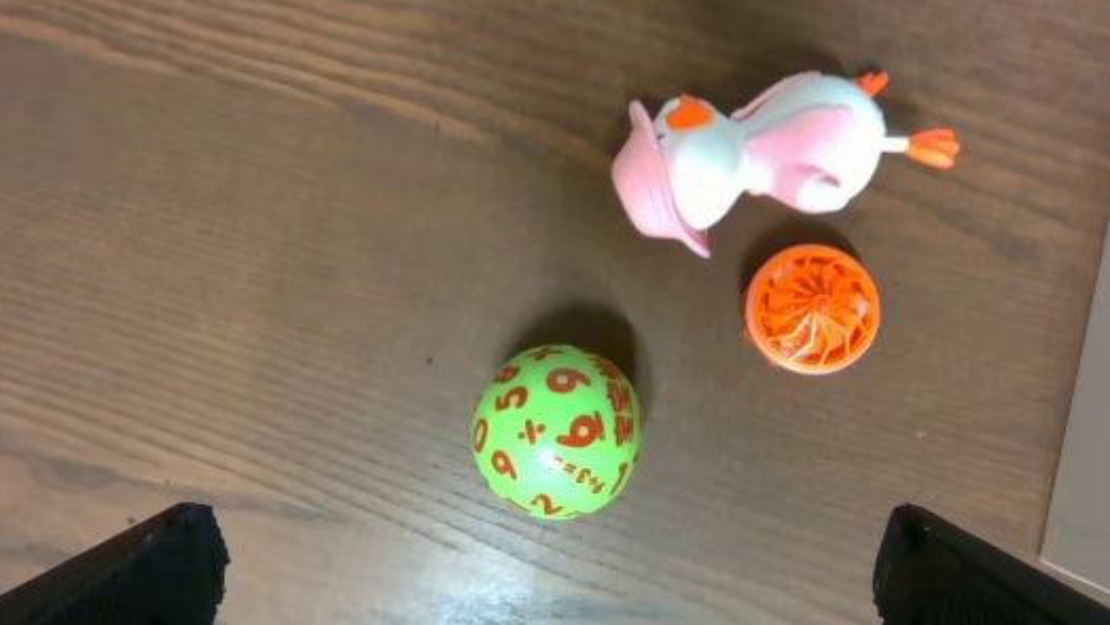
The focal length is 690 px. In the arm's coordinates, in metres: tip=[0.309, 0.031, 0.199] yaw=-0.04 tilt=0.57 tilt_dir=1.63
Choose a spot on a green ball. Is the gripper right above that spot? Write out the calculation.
Green ball: at (558, 429)
Where the gripper would land: (559, 444)
Error right in the image ≈ 0.000 m
Error up in the image ≈ 0.005 m
Image right, in the arm's axes = (cos(yaw), sin(yaw)) = (cos(-0.04), sin(-0.04)) = (0.999, -0.040)
Image up, in the arm's axes = (-sin(yaw), cos(yaw)) = (0.040, 0.999)
Move = error right × image right + error up × image up = 0.000 × (0.999, -0.040) + 0.005 × (0.040, 0.999) = (0.000, 0.005) m
Goal = tip + move = (0.309, 0.031) + (0.000, 0.005) = (0.309, 0.036) m
Length of the move = √(0.000² + 0.005²) = 0.005 m
Lined up (within 0.02 m)? 0.005 < 0.02, so yes
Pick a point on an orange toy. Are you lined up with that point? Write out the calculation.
Orange toy: at (812, 301)
Where the gripper would land: (559, 444)
Error right in the image ≈ 0.100 m
Error up in the image ≈ 0.054 m
Image right, in the arm's axes = (cos(yaw), sin(yaw)) = (cos(-0.04), sin(-0.04)) = (0.999, -0.040)
Image up, in the arm's axes = (-sin(yaw), cos(yaw)) = (0.040, 0.999)
Move = error right × image right + error up × image up = 0.100 × (0.999, -0.040) + 0.054 × (0.040, 0.999) = (0.102, 0.050) m
Goal = tip + move = (0.309, 0.031) + (0.102, 0.050) = (0.411, 0.081) m
Length of the move = √(0.102² + 0.050²) = 0.114 m
Lined up (within 0.02 m)? 0.114 ≥ 0.02, so no
